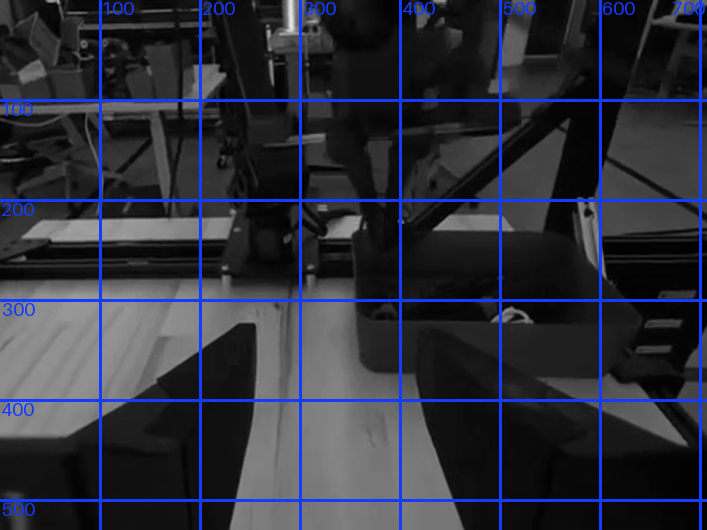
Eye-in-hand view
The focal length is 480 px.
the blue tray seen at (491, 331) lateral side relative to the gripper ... right
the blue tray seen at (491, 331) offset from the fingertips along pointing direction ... 28.4 cm
